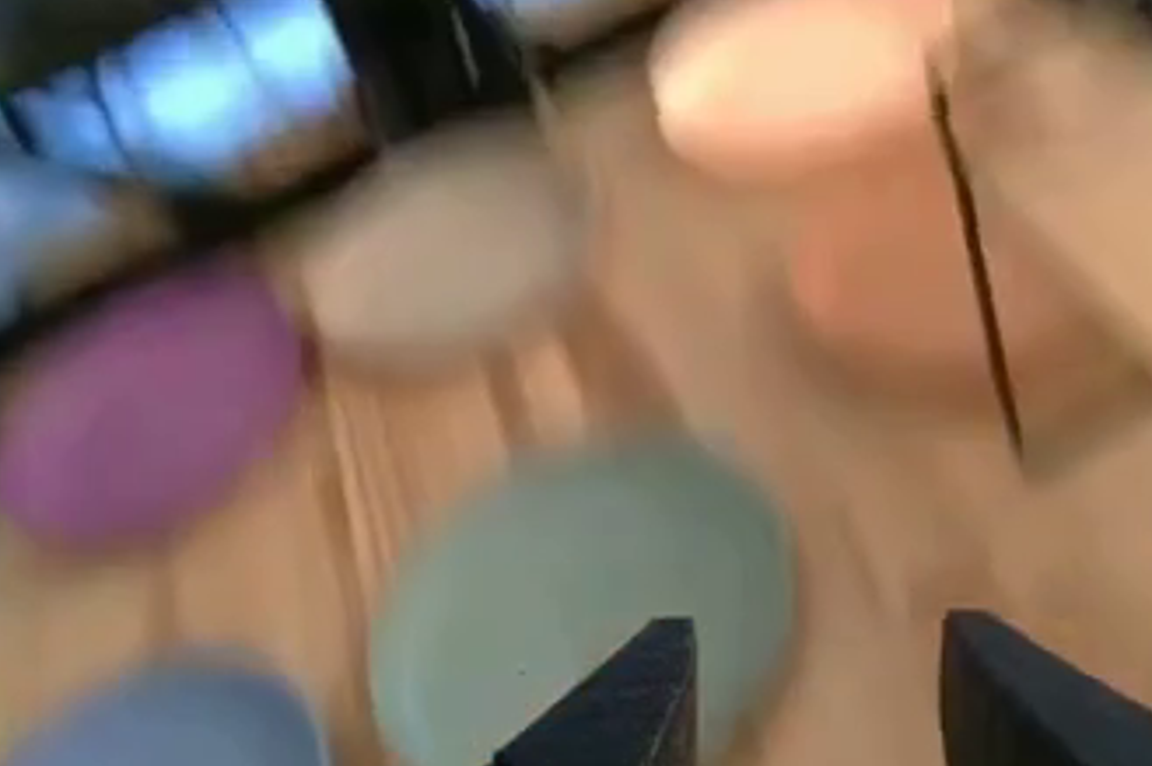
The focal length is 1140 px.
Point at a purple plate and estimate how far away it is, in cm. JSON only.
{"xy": [152, 407], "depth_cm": 67.8}
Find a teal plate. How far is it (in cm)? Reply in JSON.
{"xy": [618, 536], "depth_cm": 51.0}
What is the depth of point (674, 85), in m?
0.716
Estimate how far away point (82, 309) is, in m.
0.761
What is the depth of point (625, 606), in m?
0.486
